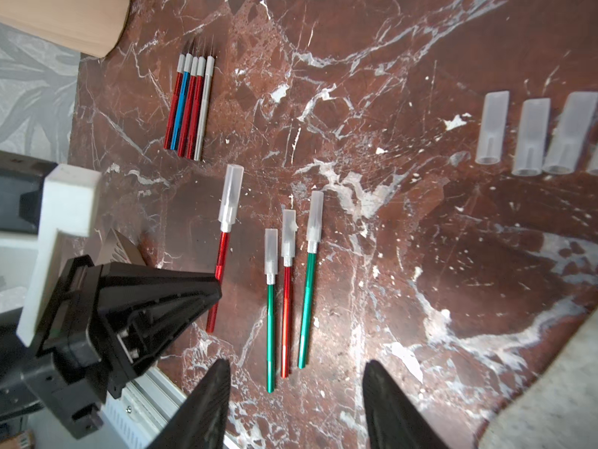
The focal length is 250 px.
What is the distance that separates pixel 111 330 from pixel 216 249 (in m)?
0.14

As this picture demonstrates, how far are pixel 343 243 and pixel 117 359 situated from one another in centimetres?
17.8

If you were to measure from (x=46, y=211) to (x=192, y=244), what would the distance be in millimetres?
188

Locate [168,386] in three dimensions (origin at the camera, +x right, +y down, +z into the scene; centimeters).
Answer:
(-16.9, 19.4, 32.0)

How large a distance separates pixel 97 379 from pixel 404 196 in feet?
0.75

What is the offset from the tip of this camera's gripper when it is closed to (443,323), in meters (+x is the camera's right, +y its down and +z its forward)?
(0.099, 0.011, 0.077)

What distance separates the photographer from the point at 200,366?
292mm

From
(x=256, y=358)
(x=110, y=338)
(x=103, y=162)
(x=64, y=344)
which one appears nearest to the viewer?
(x=64, y=344)

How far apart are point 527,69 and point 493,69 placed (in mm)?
17

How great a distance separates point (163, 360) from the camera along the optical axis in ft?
1.08

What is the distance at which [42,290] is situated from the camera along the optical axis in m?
0.13

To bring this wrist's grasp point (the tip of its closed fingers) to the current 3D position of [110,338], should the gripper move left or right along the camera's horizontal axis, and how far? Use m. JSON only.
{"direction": "left", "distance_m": 0.118}

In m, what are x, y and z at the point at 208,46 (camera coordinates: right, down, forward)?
(-0.112, -0.203, 0.308)

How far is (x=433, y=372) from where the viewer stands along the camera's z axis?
0.570 ft

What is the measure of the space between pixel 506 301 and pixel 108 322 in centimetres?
24.5

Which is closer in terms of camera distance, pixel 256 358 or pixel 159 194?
pixel 256 358

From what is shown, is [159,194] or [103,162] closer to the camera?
[159,194]

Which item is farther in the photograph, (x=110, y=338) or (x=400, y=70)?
(x=400, y=70)

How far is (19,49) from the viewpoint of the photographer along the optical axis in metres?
0.49

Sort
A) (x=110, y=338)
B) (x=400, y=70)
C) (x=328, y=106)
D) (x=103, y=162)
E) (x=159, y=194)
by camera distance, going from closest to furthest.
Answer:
(x=110, y=338) < (x=400, y=70) < (x=328, y=106) < (x=159, y=194) < (x=103, y=162)

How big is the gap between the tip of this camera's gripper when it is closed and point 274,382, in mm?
169

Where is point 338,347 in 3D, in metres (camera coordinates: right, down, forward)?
(0.032, 0.095, 0.209)

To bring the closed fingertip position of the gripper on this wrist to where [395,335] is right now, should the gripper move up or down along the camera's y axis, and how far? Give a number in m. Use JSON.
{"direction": "down", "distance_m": 0.025}

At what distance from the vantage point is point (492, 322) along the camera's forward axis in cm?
15.9

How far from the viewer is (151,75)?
1.219ft

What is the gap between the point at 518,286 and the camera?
0.505 ft

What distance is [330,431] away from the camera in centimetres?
20.8
